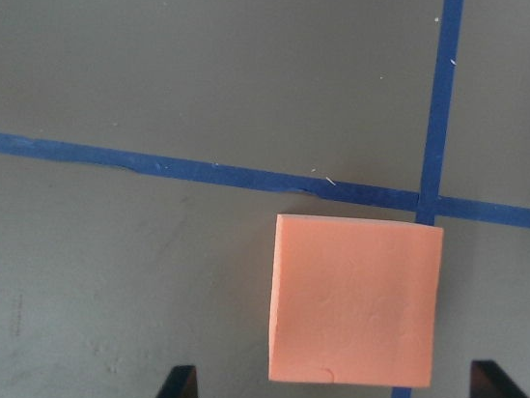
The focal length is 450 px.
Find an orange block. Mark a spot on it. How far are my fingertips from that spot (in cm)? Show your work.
Where the fingertips would meet: pixel (330, 373), depth: about 16.0 cm
Orange block: pixel (354, 283), depth: about 16.7 cm
Forward = object depth - fingertip depth = 16.7 - 16.0 = 0.7 cm
Right of the fingertips: about 0.9 cm
Down from the fingertips: about -3.1 cm
Straight-line distance = sqrt(forward^2 + right^2 + down^2) = sqrt(0.7^2 + 0.9^2 + (-3.1)^2) = 3.3 cm
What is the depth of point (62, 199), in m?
0.217
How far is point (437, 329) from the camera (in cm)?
22.6
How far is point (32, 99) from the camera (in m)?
0.215
